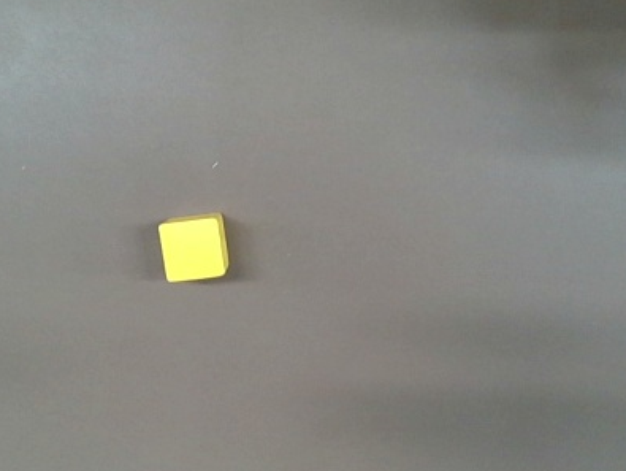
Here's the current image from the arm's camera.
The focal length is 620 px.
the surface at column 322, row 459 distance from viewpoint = 23.0 inches
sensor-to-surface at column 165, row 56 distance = 20.8 inches
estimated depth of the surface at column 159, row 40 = 20.7 inches
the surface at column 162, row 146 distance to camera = 21.1 inches
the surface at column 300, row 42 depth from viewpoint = 21.0 inches
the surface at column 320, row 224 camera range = 21.9 inches
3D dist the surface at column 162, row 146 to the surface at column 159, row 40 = 3.5 inches
